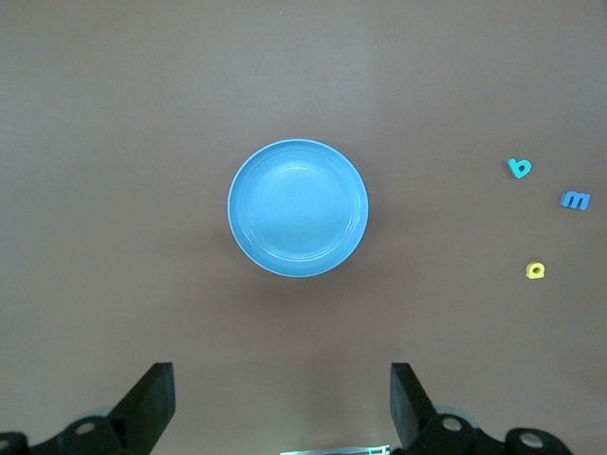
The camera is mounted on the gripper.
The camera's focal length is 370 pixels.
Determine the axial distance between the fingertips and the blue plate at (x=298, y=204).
Something like 0.378 meters.

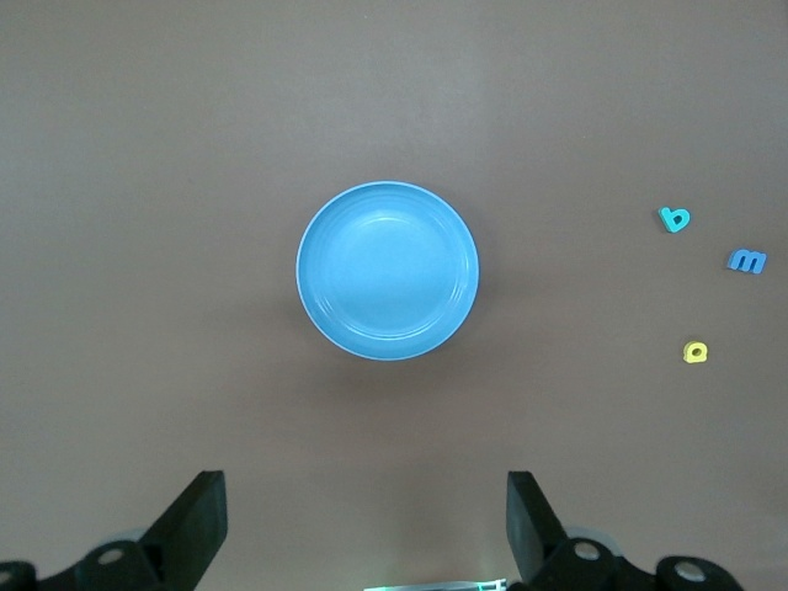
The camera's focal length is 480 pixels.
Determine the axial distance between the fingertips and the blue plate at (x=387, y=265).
Something like 0.378 meters.

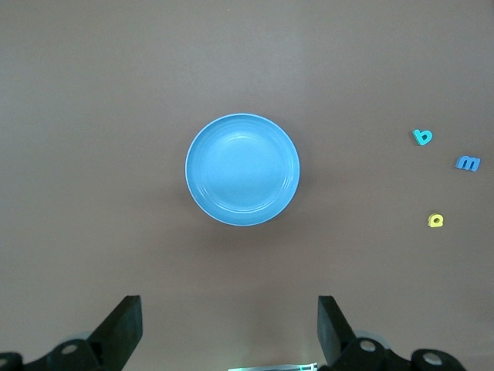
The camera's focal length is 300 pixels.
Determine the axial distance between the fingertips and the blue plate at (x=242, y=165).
Something like 0.377 meters.

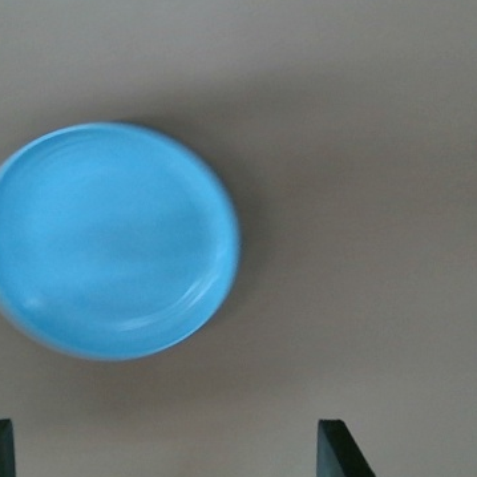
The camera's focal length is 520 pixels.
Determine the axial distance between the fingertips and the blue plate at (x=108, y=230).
Something like 0.252 meters.

